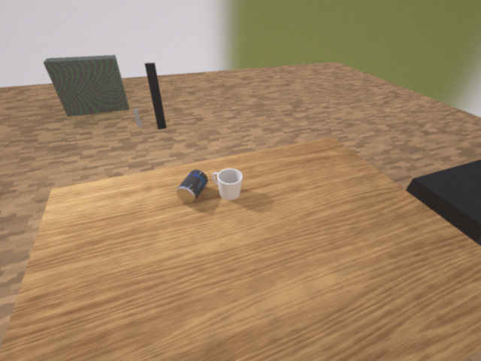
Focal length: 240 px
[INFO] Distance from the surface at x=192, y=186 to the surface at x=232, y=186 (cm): 13.4
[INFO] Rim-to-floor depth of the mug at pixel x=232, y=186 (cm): 7.5
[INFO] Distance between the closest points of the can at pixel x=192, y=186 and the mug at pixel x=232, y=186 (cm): 1.7
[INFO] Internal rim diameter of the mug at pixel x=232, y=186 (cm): 7.9
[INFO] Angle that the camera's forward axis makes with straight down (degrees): 51
